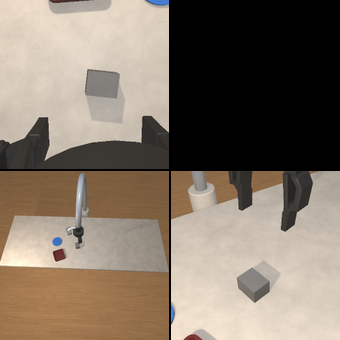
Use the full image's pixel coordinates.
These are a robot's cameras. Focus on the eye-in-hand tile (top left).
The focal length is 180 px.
Query: Is the spot at pixel [29, 4] less than 10 in away from where the picture was taken? Answer yes or no.
Result: no
Query: Roughly how far is the spot at pixel [99, 63] from the block at [102, 83] in the actual scene in inches? No need to be exact.
Result: roughly 2 in
Query: How far is the spot at pixel [83, 119] from the spot at pixel [129, 126] in inches? No need to be exact.
Result: roughly 4 in
Query: Let me check the distance from the spot at pixel [151, 90] to the spot at pixel [29, 4]. Answer in inches. No need to be exact.
Result: roughly 11 in
Query: What's the spatial distance between the spot at pixel [19, 96] and the spot at pixel [83, 82] in inches? No need to be exact.
Result: roughly 5 in
Query: Depth estimate for the spot at pixel [129, 126], please. Answer in inches. No need to be exact.
Result: roughly 14 in
Query: How far does the block at [102, 83] lie from the point of view of this shot in inches? No need to be exact.
Result: roughly 12 in
Query: I'd like the distance from the camera to the spot at pixel [83, 82]. Answer in inches. No need to be exact.
Result: roughly 14 in
